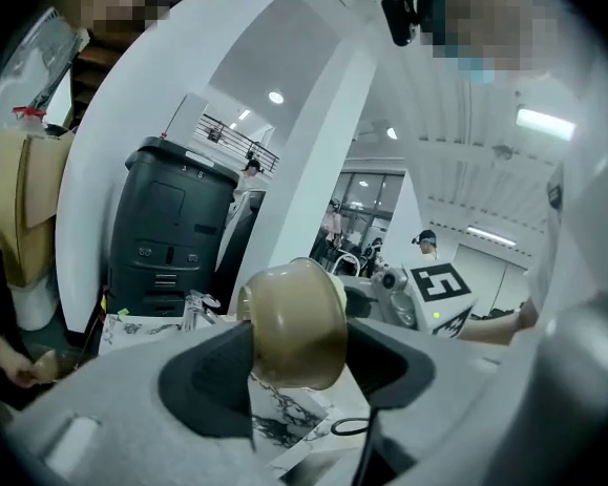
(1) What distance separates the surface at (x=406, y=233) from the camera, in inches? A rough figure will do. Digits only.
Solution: 161
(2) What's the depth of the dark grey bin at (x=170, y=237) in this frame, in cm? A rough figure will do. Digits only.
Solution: 59
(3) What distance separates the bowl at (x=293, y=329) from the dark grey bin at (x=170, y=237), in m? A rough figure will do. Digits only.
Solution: 0.79
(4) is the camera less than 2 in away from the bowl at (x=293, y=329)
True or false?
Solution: false
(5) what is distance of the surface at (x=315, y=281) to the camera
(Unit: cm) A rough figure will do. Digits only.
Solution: 10
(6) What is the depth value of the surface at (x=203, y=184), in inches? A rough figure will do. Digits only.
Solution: 25
